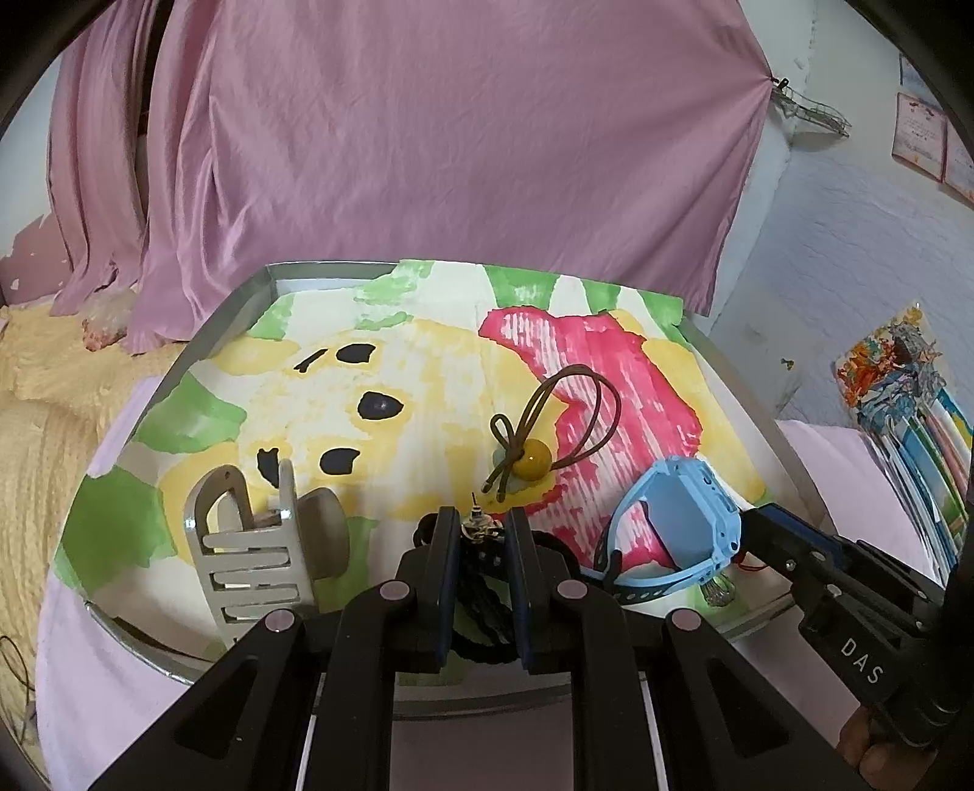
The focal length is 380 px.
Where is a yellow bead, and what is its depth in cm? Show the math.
Position in the image: (533, 463)
Edges: (525, 481), (545, 444)
Apparent size = √((545 - 525)² + (481 - 444)²) = 42 px
Physical size ≈ 1.7 cm
Distance from the camera = focal length · physical size / apparent size = 380 · 1.7 / 42 = 15.4 cm
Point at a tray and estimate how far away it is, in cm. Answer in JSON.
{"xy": [244, 292], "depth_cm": 19.8}
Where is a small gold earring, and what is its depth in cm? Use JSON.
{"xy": [478, 528], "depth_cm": 12.7}
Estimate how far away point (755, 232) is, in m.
0.914
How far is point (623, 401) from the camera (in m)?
0.232
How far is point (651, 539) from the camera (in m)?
0.156
